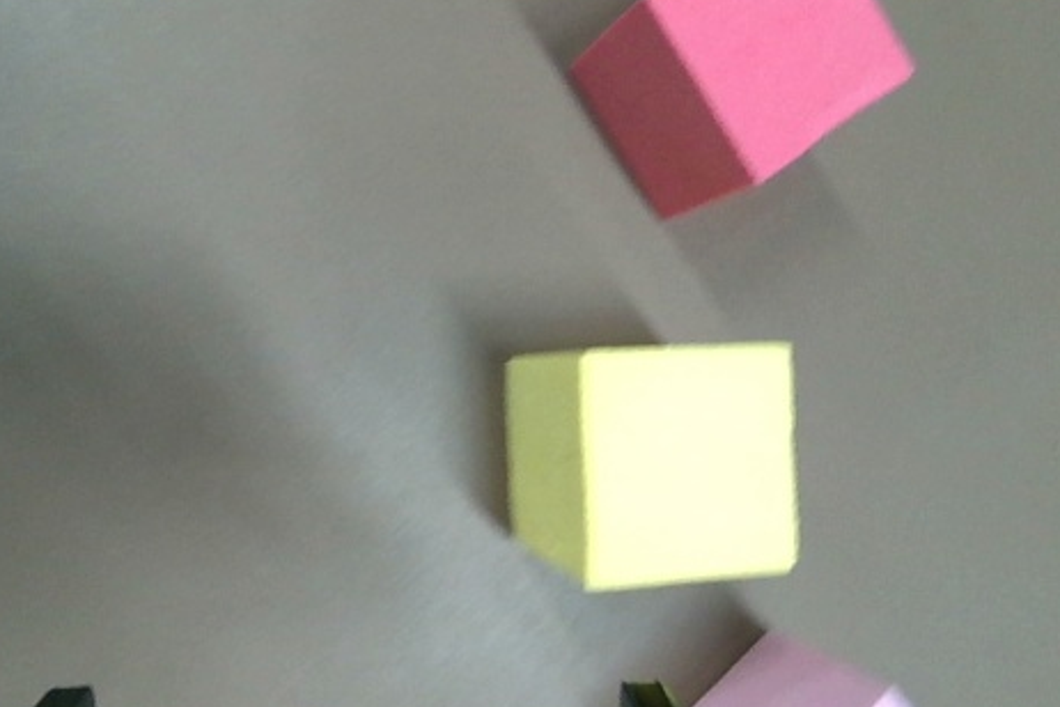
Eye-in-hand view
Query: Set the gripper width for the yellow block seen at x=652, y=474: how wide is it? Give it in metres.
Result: Looks like 0.080 metres.
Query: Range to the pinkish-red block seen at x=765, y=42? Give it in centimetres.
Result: I'd estimate 23.7 centimetres.
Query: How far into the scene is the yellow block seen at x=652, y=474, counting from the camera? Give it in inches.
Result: 8.8 inches or so.
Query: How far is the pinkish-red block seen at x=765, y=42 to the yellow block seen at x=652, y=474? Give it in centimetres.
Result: Straight line: 12.0 centimetres.
